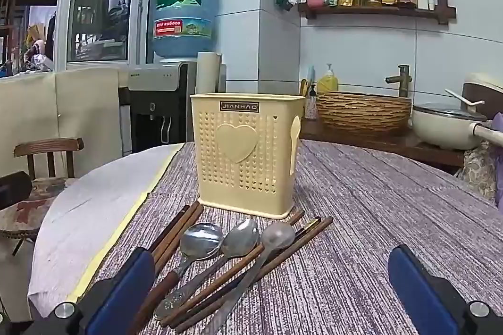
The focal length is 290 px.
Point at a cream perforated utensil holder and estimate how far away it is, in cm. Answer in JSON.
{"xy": [246, 136], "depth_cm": 34.9}
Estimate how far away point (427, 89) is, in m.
1.148
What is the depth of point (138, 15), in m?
1.092
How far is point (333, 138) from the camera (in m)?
0.956
